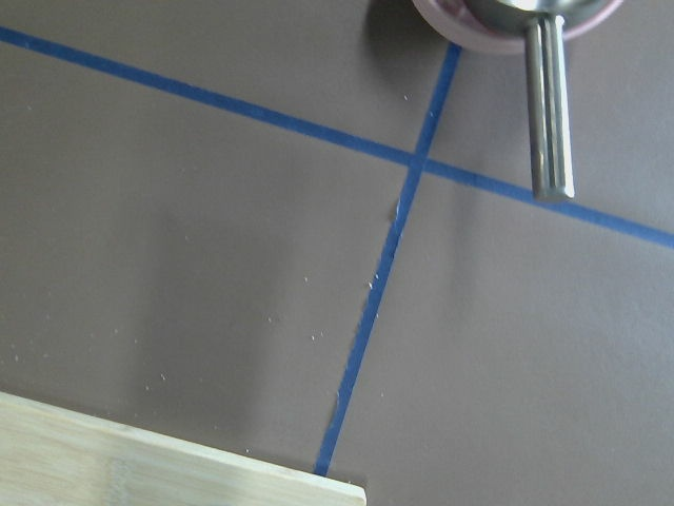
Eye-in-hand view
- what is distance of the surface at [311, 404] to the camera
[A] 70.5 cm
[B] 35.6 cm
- [B]
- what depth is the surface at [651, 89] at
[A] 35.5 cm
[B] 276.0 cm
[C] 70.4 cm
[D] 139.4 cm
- [A]
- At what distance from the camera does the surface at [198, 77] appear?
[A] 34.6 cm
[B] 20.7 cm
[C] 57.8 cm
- [A]
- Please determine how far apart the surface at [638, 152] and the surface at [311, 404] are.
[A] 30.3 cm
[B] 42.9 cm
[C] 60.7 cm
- [A]
